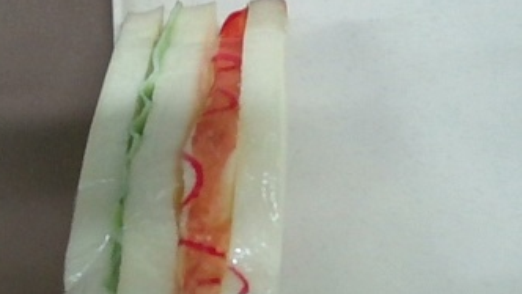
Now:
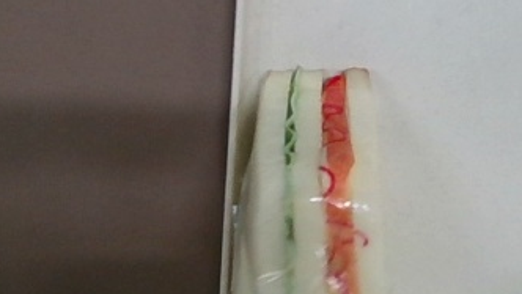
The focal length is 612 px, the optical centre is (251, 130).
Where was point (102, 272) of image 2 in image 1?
out of view
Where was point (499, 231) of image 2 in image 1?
[483, 201]
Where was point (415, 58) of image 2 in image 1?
out of view
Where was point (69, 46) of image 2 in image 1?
out of view
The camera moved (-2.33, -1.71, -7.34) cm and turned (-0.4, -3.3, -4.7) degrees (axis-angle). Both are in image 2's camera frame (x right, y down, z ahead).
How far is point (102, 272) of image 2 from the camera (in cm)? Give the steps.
Same point in image 1: out of view, so can't triangulate
Estimated depth ~ 31.2 cm
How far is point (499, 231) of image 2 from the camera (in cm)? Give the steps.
Same point in image 1: (483, 201)
Lens distortion: small
Without the rotation = (483, 201) rotated by (0.4, 3.3, 4.7) degrees = (517, 219)
Shift in x = 517 - 499 = 18 px
Pixels from centre = 517 - 251 = 266 px
Depth = (focal length * move right - pixels from centre * move ahead) / shift = (612 * (-2.33) - 266 * (-7.34)) / 18 = (-1425.96 - (-1952.44)) / 18 = 526.48 / 18 = 29.2 cm
